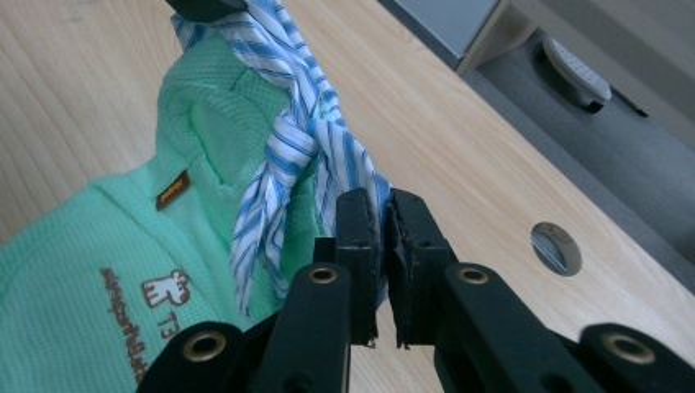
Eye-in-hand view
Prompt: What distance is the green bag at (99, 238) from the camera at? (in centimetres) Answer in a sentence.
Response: Measured from the camera, the green bag at (99, 238) is 20.0 centimetres away.

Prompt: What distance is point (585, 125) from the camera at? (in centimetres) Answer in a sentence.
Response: Measured from the camera, point (585, 125) is 134.3 centimetres away.

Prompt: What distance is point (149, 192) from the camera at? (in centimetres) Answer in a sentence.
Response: Measured from the camera, point (149, 192) is 22.2 centimetres away.

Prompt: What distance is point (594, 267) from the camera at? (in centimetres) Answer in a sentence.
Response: Measured from the camera, point (594, 267) is 29.4 centimetres away.

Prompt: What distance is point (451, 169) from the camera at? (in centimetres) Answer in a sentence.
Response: Measured from the camera, point (451, 169) is 30.7 centimetres away.

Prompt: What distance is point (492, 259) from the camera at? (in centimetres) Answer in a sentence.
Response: Measured from the camera, point (492, 259) is 27.0 centimetres away.

